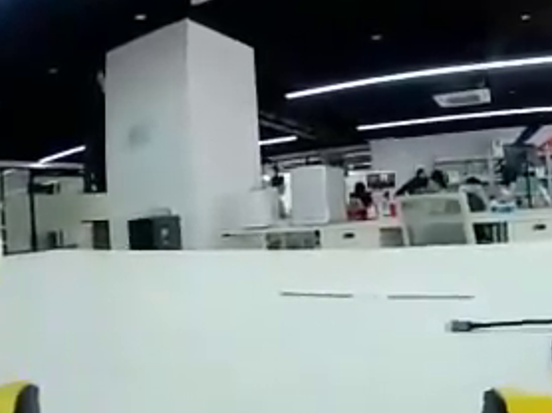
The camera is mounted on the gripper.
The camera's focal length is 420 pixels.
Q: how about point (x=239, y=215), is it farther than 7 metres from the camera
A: No
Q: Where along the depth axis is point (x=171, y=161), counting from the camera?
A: 3.37 metres
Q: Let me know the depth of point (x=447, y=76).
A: 4.79 metres
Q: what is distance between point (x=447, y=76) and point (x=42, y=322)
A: 5.27 metres
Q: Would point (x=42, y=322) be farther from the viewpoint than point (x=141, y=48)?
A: No
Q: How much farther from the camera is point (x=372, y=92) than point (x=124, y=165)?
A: 1.61 metres
